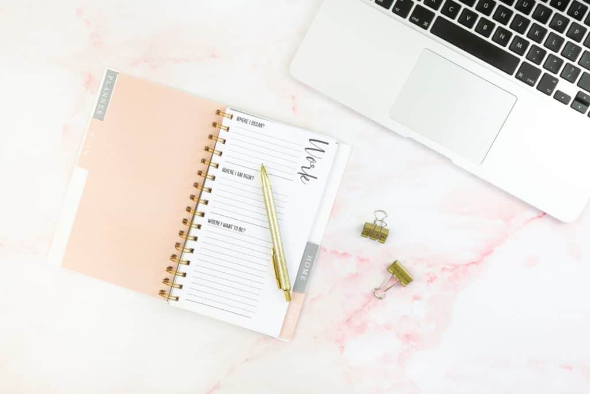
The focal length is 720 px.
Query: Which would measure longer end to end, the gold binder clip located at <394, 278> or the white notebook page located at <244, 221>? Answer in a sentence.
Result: That's the white notebook page.
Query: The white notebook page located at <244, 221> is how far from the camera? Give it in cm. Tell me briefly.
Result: Close to 74.2 cm.
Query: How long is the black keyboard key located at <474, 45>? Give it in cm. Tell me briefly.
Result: 9.0 cm, roughly.
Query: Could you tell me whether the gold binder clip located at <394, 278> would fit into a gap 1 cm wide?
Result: No
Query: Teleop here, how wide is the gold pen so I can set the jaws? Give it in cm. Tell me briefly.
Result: 1.0 cm
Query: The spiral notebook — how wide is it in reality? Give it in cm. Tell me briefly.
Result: Best guess: 26.4 cm.
